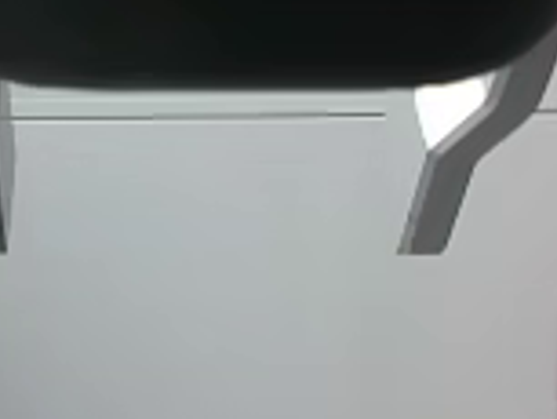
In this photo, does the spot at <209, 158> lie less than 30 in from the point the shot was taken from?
no
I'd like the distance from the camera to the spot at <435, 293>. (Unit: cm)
It's roughly 143.3 cm from the lens.
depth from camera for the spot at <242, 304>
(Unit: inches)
About 59.4 in.
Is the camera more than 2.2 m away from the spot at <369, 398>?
no
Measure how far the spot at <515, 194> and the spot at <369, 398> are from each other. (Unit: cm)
It comes to 35.1 cm.
